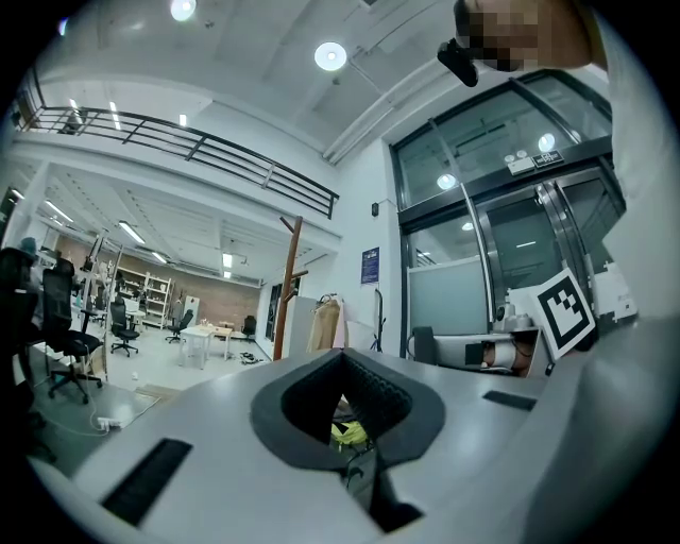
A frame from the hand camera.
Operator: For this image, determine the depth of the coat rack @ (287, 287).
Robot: 0.67 m
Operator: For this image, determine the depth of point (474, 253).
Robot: 1.41 m
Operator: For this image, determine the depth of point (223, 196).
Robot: 1.73 m
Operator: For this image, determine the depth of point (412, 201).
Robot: 2.26 m
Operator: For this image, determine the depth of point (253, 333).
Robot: 6.38 m
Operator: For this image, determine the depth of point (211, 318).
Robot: 5.18 m
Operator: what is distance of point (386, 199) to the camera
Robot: 2.11 m
